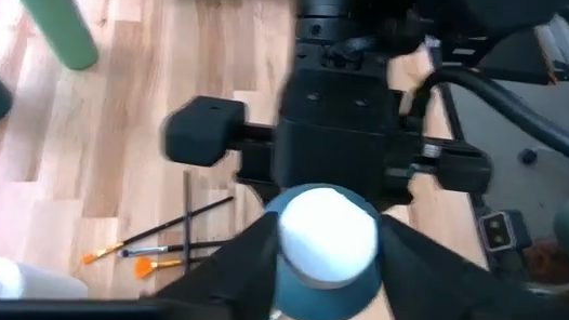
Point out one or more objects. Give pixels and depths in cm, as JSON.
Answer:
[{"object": "blue bottle", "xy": [321, 285], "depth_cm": 9.3}]

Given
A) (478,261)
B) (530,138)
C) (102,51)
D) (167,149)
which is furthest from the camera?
(530,138)

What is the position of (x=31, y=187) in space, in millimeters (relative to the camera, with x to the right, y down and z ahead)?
(-282, 31, 398)

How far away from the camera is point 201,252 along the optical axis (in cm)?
39.3

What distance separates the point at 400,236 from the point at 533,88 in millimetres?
2125

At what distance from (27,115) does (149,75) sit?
0.493ft

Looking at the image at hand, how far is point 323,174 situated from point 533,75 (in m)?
2.12

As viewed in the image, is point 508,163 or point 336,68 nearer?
point 336,68

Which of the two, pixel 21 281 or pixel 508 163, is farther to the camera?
pixel 508 163

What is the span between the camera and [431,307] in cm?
6.9

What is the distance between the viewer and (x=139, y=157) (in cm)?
43.1

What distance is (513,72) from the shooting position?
5.765 ft

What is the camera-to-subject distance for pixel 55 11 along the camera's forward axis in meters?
0.39

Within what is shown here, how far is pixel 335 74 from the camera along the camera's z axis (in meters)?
0.17

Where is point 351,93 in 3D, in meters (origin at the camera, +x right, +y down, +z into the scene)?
(0.029, -0.029, 0.151)

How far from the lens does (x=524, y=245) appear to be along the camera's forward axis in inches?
15.64

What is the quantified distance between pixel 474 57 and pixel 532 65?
1.40m

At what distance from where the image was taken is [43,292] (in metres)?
0.27
